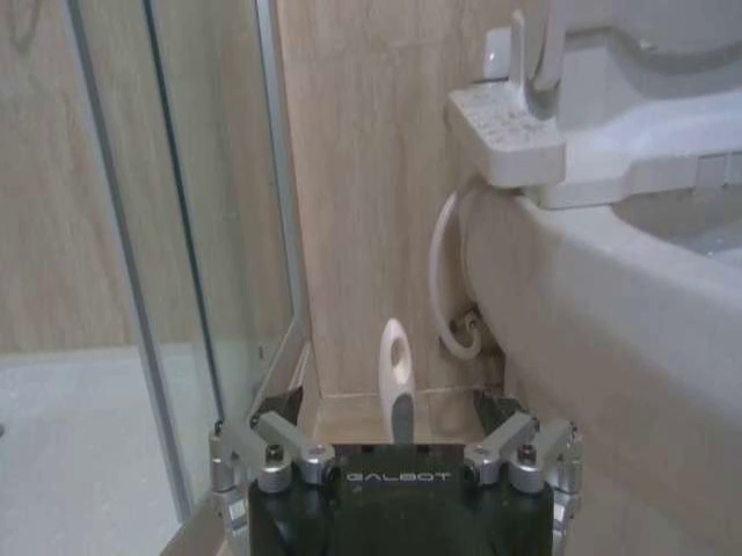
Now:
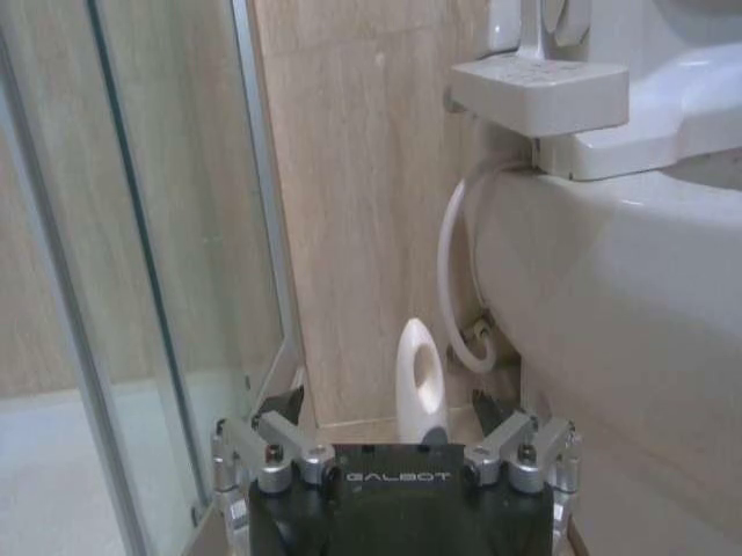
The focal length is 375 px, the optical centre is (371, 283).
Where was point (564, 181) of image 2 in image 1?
[532, 206]
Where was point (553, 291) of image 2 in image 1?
[521, 297]
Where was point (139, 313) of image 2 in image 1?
[181, 291]
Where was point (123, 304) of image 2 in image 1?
[170, 284]
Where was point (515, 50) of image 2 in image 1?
[505, 80]
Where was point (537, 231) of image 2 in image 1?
[511, 245]
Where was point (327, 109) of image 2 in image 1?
[339, 113]
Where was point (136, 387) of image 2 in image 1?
[178, 350]
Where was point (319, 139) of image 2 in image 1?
[331, 140]
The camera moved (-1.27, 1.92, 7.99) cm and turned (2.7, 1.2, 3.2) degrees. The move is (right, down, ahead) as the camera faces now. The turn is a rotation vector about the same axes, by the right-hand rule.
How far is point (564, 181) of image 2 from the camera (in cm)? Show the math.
Same point in image 1: (532, 206)
Lens distortion: small, but non-square pixels can throw off triangulation
Depth by eye ≈ 38.1 cm
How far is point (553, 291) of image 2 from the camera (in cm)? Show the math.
Same point in image 1: (521, 297)
Lens distortion: small
Without the rotation = (521, 297) rotated by (-2.7, -1.2, -3.2) degrees = (513, 306)
Shift in x = 513 − 553 = -40 px
Pixels from centre = 513 − 371 = 142 px
Depth = (focal length × move right − pixels from centre × move ahead) / shift = (375 × (-1.27) − 142 × 7.99) / (-40) = (-476.25 − 1134.58) / (-40) = -1610.83 / (-40) = 40.3 cm
